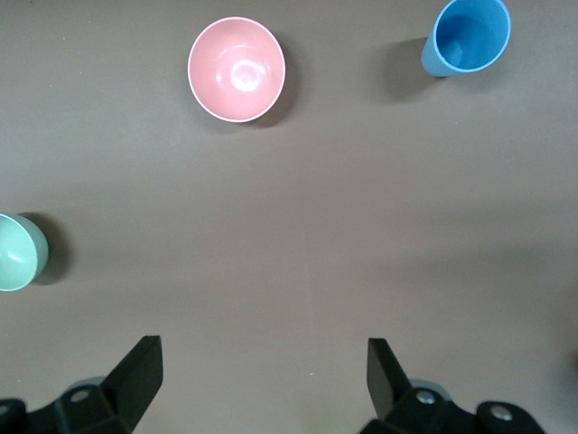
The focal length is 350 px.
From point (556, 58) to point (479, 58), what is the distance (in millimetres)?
133

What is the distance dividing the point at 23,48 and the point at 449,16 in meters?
0.634

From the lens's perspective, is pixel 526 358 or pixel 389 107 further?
pixel 526 358

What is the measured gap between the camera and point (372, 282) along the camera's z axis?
567mm

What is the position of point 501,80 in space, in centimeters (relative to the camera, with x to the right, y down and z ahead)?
(29.7, -19.5, 48.9)

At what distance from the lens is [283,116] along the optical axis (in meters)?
0.530

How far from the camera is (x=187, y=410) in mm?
656

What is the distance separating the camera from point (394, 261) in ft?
1.826

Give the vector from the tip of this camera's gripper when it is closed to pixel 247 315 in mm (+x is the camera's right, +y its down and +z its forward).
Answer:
(-64, 107, 439)

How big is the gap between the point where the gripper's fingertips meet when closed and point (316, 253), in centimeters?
40.7

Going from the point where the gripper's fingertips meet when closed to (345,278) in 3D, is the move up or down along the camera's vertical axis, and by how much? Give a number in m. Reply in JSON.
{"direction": "down", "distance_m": 0.037}

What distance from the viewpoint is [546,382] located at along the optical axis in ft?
1.866

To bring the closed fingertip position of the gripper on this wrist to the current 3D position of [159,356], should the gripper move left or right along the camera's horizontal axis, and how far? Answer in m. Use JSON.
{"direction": "left", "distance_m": 0.045}

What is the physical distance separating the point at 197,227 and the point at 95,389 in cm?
48.3

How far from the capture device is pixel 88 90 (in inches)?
21.83

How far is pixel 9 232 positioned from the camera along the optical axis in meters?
0.593

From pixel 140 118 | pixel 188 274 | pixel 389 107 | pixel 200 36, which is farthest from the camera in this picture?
pixel 188 274

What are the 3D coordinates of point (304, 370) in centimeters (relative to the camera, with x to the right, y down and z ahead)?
(2.4, 26.7, 61.3)

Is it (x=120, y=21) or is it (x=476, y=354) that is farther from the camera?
(x=476, y=354)

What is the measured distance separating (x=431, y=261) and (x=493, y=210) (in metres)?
0.120

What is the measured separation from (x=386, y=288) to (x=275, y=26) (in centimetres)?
43.7

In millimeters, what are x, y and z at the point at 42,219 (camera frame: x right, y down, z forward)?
(-436, 1, 608)

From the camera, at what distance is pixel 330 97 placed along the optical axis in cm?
51.8

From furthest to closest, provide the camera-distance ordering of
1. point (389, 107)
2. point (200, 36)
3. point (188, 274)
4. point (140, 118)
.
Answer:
point (188, 274) > point (140, 118) > point (389, 107) > point (200, 36)

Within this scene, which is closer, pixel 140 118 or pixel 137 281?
pixel 140 118

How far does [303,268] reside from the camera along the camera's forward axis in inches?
22.65

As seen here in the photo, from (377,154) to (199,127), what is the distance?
280 millimetres
